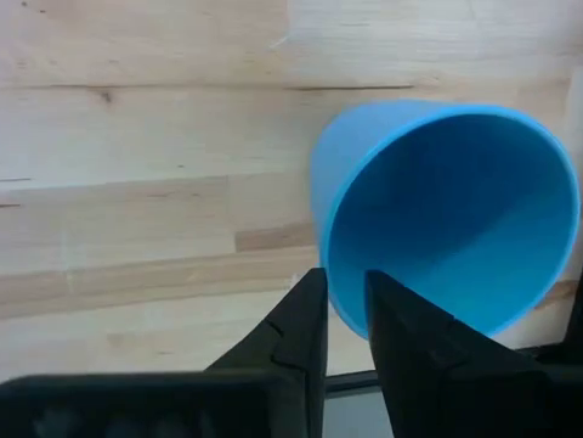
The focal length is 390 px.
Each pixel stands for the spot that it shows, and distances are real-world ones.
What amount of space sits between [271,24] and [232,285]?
14.1cm

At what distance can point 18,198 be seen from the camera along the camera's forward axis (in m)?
0.201

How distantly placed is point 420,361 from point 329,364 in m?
0.210

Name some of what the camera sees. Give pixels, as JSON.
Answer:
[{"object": "small blue cup", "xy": [447, 213]}]

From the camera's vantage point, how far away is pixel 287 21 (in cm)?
18.3

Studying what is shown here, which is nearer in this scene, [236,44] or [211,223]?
[236,44]

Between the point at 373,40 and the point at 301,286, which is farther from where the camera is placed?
the point at 373,40

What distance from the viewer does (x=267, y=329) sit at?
0.070 m

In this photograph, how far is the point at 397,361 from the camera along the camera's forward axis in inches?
3.16

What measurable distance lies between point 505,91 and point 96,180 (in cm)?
22.1

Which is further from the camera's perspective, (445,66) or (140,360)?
(140,360)

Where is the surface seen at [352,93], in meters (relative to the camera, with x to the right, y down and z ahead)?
(0.032, -0.064, 0.200)

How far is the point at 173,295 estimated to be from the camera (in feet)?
0.760

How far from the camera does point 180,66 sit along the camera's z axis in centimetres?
18.5

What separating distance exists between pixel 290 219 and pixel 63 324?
14.2 centimetres

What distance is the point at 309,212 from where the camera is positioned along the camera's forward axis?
0.730 feet

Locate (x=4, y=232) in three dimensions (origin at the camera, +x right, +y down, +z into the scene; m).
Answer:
(-0.144, 0.007, 0.206)

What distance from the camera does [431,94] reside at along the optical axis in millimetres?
205
